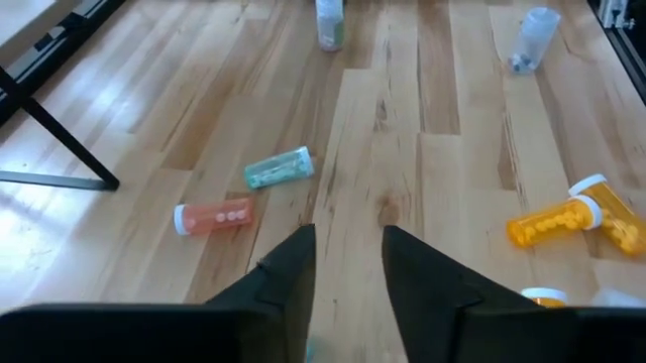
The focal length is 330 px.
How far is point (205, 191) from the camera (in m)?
0.314
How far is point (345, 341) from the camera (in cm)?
23.0
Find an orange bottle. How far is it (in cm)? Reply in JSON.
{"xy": [198, 220], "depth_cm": 28.0}
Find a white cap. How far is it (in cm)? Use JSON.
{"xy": [598, 177], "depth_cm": 25.6}
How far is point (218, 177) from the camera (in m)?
0.322
